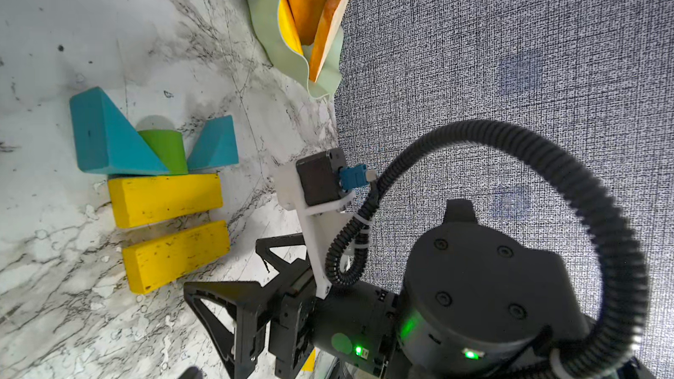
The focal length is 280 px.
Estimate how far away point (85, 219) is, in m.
0.166
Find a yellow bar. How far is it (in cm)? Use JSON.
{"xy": [149, 200], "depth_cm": 18.7}
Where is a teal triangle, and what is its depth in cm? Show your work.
Location: (113, 151)
Edges: (80, 168), (131, 125)
Size in the image = sqrt((131 - 80)^2 + (168 - 125)^2) = 67 px
Real size ≈ 3.8 cm
Depth = focal length * real size / size in the image = 280 * 3.8 / 67 = 15.9 cm
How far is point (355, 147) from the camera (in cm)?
65.0
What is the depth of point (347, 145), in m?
0.656
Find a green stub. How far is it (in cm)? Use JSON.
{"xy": [163, 140], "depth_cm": 19.6}
